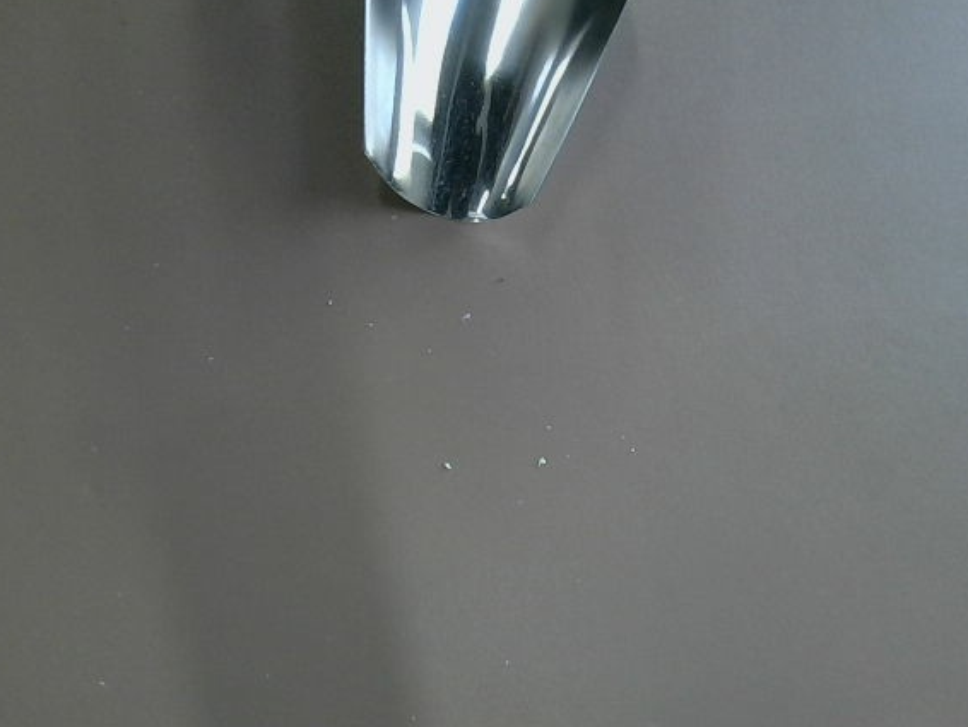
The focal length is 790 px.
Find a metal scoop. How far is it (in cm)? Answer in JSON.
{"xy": [484, 52], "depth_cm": 29.7}
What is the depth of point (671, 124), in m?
0.324
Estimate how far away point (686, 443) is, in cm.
33.3
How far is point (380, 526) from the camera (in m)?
0.333
